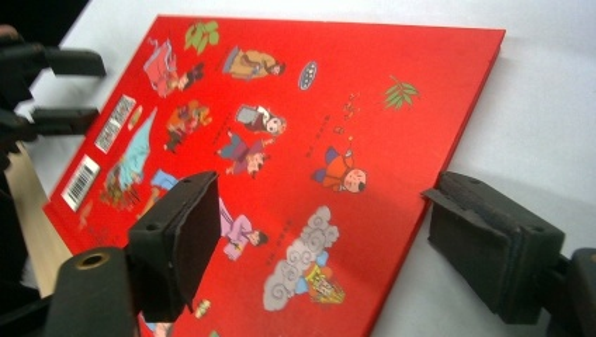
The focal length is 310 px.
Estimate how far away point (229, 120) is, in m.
0.160
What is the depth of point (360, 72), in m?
0.117
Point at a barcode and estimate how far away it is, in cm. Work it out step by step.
Location: (80, 181)
Edge pixels: (67, 204), (93, 161)
Span in the image = √((93 - 67)² + (204 - 161)²) = 50 px
Real span ≈ 3.5 cm
Depth = focal length × real span / span in the image = 310 × 3.5 / 50 = 21.7 cm
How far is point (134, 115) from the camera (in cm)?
20.9
